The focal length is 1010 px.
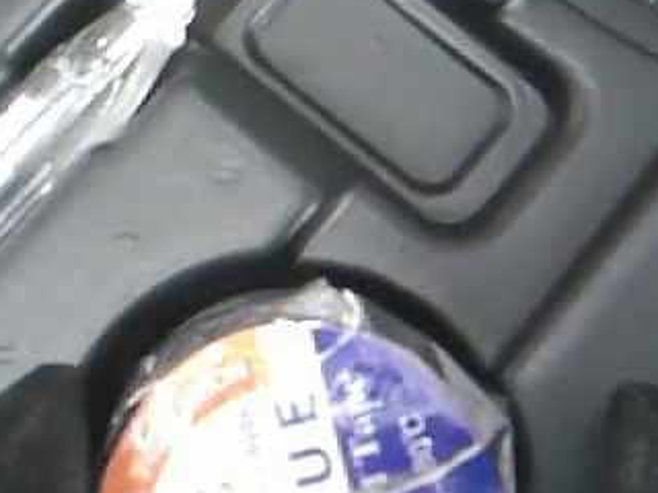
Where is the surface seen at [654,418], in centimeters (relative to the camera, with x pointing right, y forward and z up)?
(3.3, 10.6, -1.8)

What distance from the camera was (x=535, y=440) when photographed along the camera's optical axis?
0.418 feet

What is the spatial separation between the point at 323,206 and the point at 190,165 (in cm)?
1.9

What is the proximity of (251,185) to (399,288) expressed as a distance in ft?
0.079

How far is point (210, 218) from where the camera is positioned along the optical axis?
5.33 inches

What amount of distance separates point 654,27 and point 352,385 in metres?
0.070

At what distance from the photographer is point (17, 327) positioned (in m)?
0.133

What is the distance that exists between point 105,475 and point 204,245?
0.034 metres

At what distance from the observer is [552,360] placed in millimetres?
129

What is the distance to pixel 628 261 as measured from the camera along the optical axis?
0.131 meters

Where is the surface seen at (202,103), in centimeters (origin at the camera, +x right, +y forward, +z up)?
(-1.7, 13.9, 2.0)

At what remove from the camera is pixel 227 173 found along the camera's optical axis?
0.136m

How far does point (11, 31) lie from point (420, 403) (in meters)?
0.074

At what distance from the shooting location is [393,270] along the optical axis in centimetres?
13.4

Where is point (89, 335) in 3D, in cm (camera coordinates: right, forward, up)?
(-3.1, 13.3, -1.2)

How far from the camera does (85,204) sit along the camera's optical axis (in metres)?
0.136

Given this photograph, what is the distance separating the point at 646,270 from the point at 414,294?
0.030 meters

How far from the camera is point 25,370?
0.132 meters
